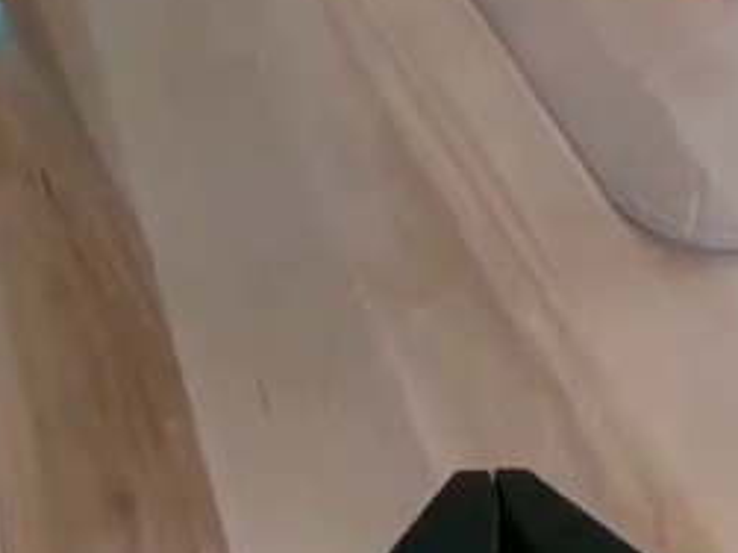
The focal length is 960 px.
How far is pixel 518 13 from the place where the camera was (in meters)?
0.266

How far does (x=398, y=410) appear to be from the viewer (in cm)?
19.5

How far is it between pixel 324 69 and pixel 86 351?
0.100 meters

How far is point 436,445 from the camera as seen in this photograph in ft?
0.621

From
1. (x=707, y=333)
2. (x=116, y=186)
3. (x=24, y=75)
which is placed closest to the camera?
(x=707, y=333)

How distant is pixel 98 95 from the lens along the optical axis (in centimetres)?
26.7

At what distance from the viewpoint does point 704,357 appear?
193 mm

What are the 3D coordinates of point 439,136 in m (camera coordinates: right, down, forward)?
(0.018, -0.034, 0.241)

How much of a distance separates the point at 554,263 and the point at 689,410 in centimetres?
4.5

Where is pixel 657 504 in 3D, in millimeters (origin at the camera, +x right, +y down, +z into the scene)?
(55, 43, 175)

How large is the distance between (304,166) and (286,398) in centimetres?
6.7

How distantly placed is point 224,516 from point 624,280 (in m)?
0.098

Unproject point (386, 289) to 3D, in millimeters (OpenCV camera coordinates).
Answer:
(4, 3, 215)

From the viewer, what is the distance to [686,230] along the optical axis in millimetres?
213

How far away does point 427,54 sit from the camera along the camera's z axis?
26.1 centimetres

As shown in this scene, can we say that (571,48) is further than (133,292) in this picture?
Yes

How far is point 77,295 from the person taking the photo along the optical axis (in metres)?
0.225

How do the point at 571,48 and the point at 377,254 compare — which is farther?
the point at 571,48

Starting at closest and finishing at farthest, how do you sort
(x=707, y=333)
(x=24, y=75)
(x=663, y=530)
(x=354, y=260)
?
1. (x=663, y=530)
2. (x=707, y=333)
3. (x=354, y=260)
4. (x=24, y=75)

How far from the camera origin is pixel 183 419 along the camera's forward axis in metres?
0.201

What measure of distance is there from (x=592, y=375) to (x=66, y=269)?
0.125 meters

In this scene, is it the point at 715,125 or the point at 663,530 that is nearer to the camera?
the point at 663,530

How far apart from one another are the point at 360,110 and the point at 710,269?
0.098m
